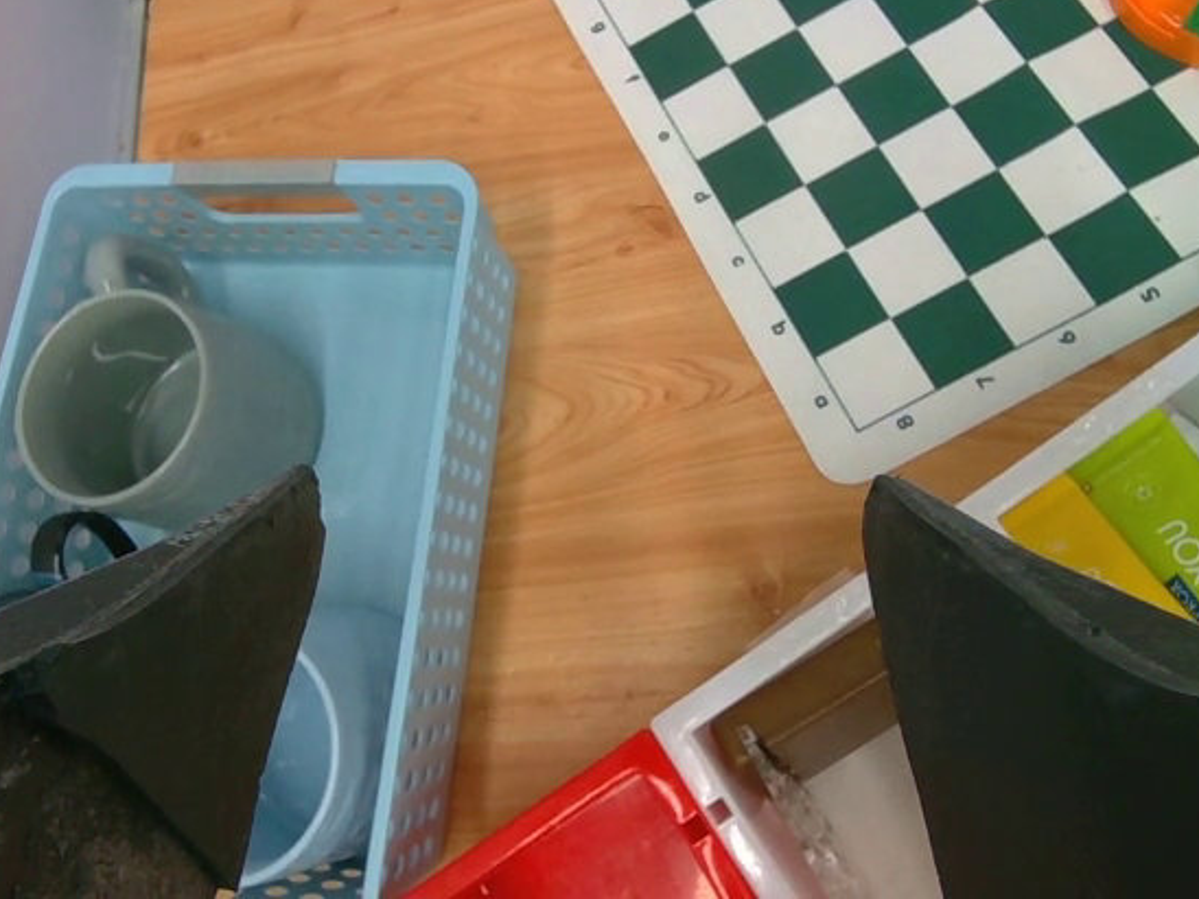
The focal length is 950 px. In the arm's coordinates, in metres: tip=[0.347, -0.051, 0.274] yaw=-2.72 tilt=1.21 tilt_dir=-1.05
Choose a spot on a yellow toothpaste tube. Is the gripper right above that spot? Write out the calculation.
Yellow toothpaste tube: pixel (1057, 526)
Spot straight below the gripper: (744, 613)
Error right in the image ~ 0.120 m
Error up in the image ~ 0.028 m
Image right, in the arm's axes = (cos(yaw), sin(yaw)) = (cos(-2.72), sin(-2.72)) = (-0.912, -0.409)
Image up, in the arm's axes = (-sin(yaw), cos(yaw)) = (0.409, -0.912)
Move = error right * image right + error up * image up = 0.120 * (-0.912, -0.409) + 0.028 * (0.409, -0.912) = (-0.098, -0.075) m
Target = tip + move = (0.347, -0.051) + (-0.098, -0.075) = (0.249, -0.126) m
Length of the move = sqrt((-0.098)**2 + (-0.075)**2) = 0.123 m
Lined up (within 0.02 m)? 0.123 >= 0.02, so no
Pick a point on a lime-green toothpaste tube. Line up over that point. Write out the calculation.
Lime-green toothpaste tube: pixel (1147, 482)
Spot straight below the gripper: (744, 613)
Error right in the image ~ 0.150 m
Error up in the image ~ 0.042 m
Image right, in the arm's axes = (cos(yaw), sin(yaw)) = (cos(-2.72), sin(-2.72)) = (-0.912, -0.409)
Image up, in the arm's axes = (-sin(yaw), cos(yaw)) = (0.409, -0.912)
Move = error right * image right + error up * image up = 0.150 * (-0.912, -0.409) + 0.042 * (0.409, -0.912) = (-0.120, -0.100) m
Target = tip + move = (0.347, -0.051) + (-0.120, -0.100) = (0.227, -0.151) m
Length of the move = sqrt((-0.120)**2 + (-0.100)**2) = 0.156 m
Lined up to begin with (within 0.02 m)? 0.156 >= 0.02, so no
